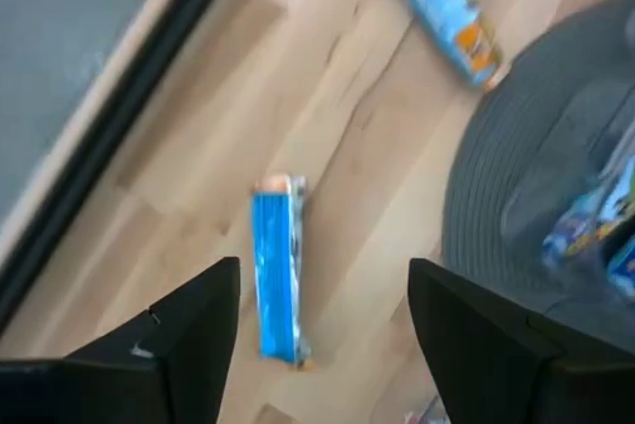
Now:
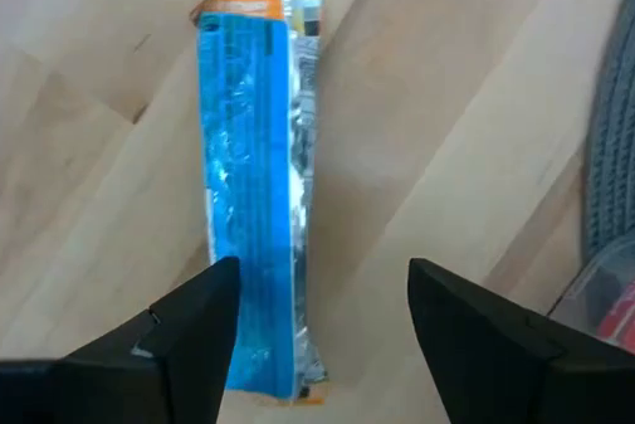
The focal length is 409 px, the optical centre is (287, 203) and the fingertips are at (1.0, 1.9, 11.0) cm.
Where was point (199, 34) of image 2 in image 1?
[252, 200]
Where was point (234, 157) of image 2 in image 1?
[266, 253]
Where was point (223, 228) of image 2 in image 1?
[262, 284]
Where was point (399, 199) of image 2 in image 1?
[345, 270]
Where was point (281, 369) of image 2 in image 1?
[288, 346]
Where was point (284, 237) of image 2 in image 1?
[288, 288]
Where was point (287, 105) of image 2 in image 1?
[288, 229]
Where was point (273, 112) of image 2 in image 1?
[282, 233]
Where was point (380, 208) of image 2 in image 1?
[334, 275]
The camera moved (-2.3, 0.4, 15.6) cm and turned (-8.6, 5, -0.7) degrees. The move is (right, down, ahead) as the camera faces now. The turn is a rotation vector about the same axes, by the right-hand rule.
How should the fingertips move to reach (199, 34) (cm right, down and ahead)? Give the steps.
Same point in image 1: (252, 200)
Lens distortion: small
With the camera's turn undone = (252, 200) rotated by (8.6, -5, 0.7) degrees = (215, 137)
Parallax in y = 137 - 34 = 103 px
Pixels from centre = 137 - 203 = -66 px
Depth = (focal length * move down - pixels from centre * move ahead) / parallax = (409 * 0.4 - (-66) * 15.6) / 103 = (163.6 - (-1029.6)) / 103 = 1193.2 / 103 = 11.6 cm
Right of the camera = (x - centre x) * depth / focal length = (199 - 287) * 11.6 / 409 = -2.5 cm
Down from the camera = (y - centre y) * depth / focal length = (34 - 203) * 11.6 / 409 = -4.8 cm
Offset = (right, down, depth) - fingertips = (-2.5, -4.8, 11.6) - (1.0, 1.9, 11.0) = (-3.5, -6.7, 0.6) cm
Between the fingers? no
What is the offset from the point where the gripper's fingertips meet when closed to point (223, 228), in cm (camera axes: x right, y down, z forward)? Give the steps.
Same point in image 1: (262, 284)
Lens distortion: small
With the camera's turn undone = (262, 284) rotated by (8.6, -5, 0.7) degrees = (226, 221)
Parallax in y = 221 - 228 = -7 px, too small to triangulate
Depth by eye: about 11.6 cm
Right of the camera = (x - centre x) * depth / focal length = (223 - 287) * 11.6 / 409 = -1.8 cm
Down from the camera = (y - centre y) * depth / focal length = (228 - 203) * 11.6 / 409 = 0.7 cm
Offset = (right, down, depth) - fingertips = (-1.8, 0.7, 11.6) - (1.0, 1.9, 11.0) = (-2.8, -1.2, 0.6) cm
Between the fingers? maybe
